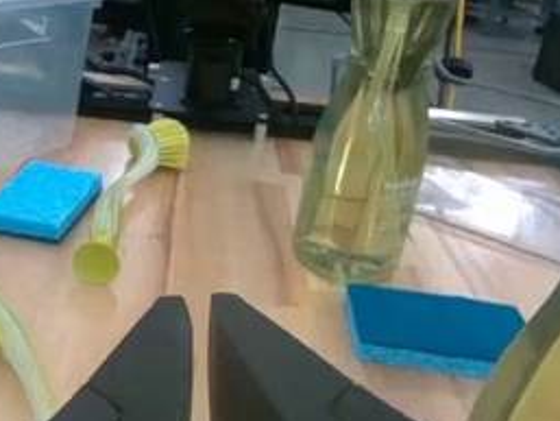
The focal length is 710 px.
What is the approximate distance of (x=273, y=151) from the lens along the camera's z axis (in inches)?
28.23

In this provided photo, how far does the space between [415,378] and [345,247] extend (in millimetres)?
107

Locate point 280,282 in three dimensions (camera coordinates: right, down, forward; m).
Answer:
(-0.002, 0.048, 0.481)

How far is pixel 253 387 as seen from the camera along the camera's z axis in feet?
0.261

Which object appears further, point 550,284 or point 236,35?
point 236,35

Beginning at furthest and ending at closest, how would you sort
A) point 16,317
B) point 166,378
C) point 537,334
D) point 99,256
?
point 99,256 → point 16,317 → point 537,334 → point 166,378

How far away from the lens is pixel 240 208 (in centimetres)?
57.7

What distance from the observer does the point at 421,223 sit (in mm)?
609

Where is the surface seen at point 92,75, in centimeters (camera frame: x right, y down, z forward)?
(-23.2, -16.8, 85.0)

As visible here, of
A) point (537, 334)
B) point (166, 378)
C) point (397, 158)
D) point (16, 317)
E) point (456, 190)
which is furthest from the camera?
point (456, 190)

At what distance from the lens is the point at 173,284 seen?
1.483 feet

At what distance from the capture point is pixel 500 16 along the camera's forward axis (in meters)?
6.292

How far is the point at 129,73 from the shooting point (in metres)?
0.860

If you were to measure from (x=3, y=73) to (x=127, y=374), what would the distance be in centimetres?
50.4

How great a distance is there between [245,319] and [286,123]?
67.9 cm

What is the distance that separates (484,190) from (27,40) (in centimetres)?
43.2

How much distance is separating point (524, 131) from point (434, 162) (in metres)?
0.145

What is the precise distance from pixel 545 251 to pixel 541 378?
0.355 m

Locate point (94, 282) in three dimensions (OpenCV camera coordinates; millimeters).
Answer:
(-118, 46, 436)

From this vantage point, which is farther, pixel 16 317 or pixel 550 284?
pixel 550 284

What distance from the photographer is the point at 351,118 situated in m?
0.467

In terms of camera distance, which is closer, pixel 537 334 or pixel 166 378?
pixel 166 378

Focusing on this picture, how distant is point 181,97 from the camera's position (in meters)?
0.754
